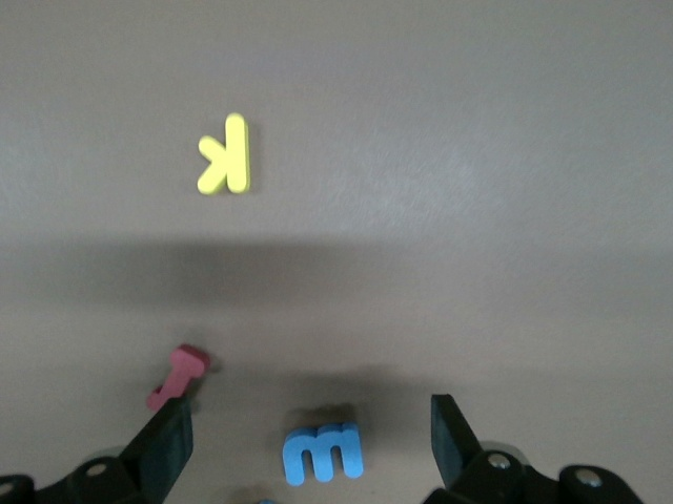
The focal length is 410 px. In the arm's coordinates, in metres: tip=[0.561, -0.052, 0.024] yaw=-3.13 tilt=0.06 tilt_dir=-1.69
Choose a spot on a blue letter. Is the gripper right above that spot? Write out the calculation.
Blue letter: at (324, 455)
Spot straight below the gripper: (315, 376)
Gap right in the image ~ 0.004 m
Gap up in the image ~ -0.035 m
Image right, in the arm's axes = (cos(yaw), sin(yaw)) = (cos(-3.13), sin(-3.13)) = (-1.000, -0.012)
Image up, in the arm's axes = (-sin(yaw), cos(yaw)) = (0.012, -1.000)
Move = gap right * image right + gap up * image up = 0.004 * (-1.000, -0.012) + (-0.035) * (0.012, -1.000) = (-0.004, 0.035) m
Target = tip + move = (0.561, -0.052) + (-0.004, 0.035) = (0.557, -0.017) m
Distance to move = sqrt((-0.004)**2 + 0.035**2) = 0.035 m
Lined up (within 0.02 m)? 0.035 >= 0.02, so no
